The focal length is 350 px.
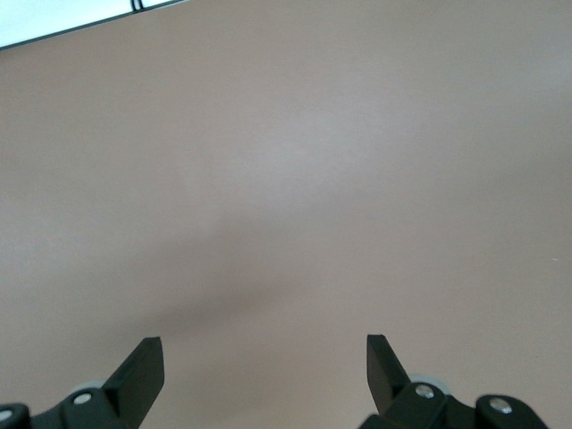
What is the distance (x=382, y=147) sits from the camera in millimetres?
570

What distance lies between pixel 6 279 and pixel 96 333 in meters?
0.16

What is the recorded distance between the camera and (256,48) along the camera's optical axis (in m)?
0.55

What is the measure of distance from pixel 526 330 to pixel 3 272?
89.2 cm

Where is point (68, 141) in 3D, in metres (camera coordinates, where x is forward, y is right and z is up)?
(0.540, -0.347, 0.117)

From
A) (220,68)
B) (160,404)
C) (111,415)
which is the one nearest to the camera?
(111,415)

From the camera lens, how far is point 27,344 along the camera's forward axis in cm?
56.0

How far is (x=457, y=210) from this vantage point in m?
0.59

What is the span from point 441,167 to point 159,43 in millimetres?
497

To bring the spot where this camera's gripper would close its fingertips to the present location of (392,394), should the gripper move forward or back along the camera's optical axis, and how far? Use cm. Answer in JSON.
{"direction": "back", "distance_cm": 5.1}

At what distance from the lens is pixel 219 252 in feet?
1.87

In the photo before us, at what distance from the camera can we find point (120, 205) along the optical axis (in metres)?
0.55

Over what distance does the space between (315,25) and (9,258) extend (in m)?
0.61

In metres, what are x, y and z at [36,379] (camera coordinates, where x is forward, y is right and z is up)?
(0.565, -0.416, -0.270)

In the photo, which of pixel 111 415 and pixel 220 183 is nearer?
pixel 111 415

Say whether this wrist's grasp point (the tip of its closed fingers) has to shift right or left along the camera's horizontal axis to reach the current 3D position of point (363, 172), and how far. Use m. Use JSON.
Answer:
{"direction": "right", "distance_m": 0.135}

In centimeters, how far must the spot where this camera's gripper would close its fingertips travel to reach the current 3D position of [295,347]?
45.7

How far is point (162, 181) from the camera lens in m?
0.56

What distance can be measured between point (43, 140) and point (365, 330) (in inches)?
24.00

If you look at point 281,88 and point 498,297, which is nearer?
point 281,88

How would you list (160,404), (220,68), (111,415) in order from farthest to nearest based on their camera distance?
(160,404) > (220,68) > (111,415)

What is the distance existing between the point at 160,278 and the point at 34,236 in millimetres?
209

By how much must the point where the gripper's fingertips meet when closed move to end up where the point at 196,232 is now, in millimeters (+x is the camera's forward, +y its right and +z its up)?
(401, -139, 32)

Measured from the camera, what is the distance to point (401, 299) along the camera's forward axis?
59.4 centimetres

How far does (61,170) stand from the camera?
54.3cm

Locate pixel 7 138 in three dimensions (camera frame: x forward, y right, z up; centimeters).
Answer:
(53.4, -43.8, 12.0)
